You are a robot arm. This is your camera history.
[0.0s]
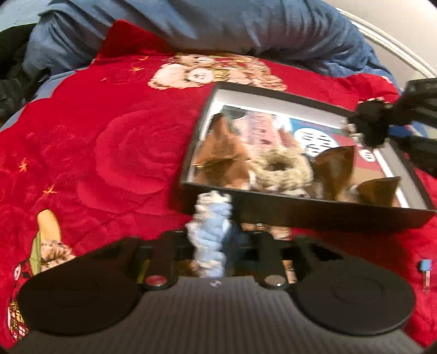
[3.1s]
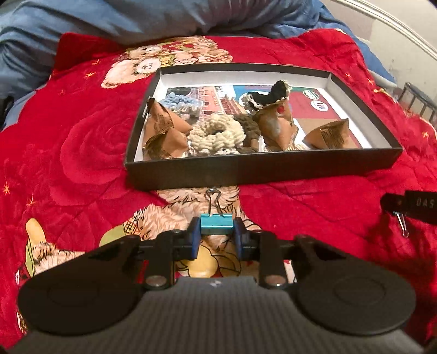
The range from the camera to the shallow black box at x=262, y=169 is 18cm.
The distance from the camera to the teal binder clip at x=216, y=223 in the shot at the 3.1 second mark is 14cm.
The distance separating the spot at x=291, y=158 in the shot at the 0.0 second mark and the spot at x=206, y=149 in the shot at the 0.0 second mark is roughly 8cm.
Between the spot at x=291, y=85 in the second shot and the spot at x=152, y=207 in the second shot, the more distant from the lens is the spot at x=291, y=85 in the second shot.
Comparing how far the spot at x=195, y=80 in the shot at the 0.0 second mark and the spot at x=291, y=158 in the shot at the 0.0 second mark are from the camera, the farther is the spot at x=195, y=80 in the shot at the 0.0 second mark.
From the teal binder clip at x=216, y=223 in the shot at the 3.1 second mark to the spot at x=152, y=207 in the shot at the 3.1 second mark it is 7cm.
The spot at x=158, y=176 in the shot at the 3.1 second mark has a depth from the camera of 17cm.
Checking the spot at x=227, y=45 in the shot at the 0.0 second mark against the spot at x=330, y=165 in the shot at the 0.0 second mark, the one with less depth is the spot at x=330, y=165 in the shot at the 0.0 second mark.
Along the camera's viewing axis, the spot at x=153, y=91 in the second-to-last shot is 32cm out.
